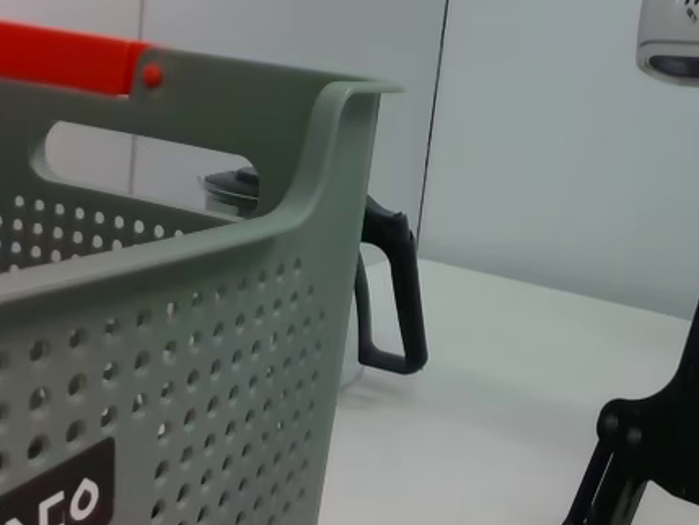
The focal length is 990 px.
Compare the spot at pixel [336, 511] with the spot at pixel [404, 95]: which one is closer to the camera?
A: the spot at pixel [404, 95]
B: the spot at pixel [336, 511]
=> B
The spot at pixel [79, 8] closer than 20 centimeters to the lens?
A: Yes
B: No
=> B
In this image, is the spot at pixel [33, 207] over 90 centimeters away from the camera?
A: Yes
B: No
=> B
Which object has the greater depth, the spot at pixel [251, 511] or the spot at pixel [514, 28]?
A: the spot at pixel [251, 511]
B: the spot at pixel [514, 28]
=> B
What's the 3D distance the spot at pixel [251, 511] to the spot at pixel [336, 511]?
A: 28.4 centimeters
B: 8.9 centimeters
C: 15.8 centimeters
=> C
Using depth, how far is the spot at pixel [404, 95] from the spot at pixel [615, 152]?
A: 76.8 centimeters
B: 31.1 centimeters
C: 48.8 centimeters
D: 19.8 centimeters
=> D
